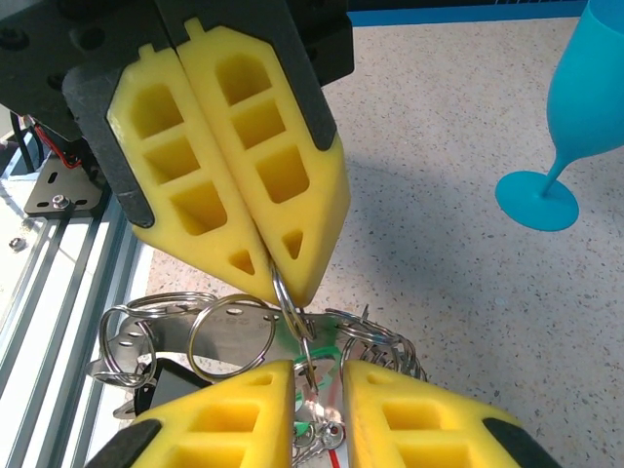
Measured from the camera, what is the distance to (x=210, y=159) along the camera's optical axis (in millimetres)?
84

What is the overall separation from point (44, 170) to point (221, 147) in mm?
381

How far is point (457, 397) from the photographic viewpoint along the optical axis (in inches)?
2.78

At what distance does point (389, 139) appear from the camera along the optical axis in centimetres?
41.1

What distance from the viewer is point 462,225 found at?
0.341 meters

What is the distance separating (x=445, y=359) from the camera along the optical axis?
271 millimetres

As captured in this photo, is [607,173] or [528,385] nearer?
[528,385]

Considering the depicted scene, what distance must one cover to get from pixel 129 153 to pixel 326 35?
3.05 inches

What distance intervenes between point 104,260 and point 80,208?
61mm

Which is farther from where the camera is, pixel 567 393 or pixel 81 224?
pixel 81 224

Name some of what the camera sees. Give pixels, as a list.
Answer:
- keyring (291, 310)

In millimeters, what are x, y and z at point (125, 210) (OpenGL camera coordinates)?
(-42, 6, -85)

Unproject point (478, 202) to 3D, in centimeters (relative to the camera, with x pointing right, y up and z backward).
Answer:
(15.5, 3.3, -35.8)

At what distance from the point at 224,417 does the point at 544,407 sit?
26.0 centimetres

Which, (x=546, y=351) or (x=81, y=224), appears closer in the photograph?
(x=546, y=351)

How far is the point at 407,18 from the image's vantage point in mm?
594

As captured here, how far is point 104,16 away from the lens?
8.8 cm

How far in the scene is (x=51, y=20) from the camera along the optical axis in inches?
3.38
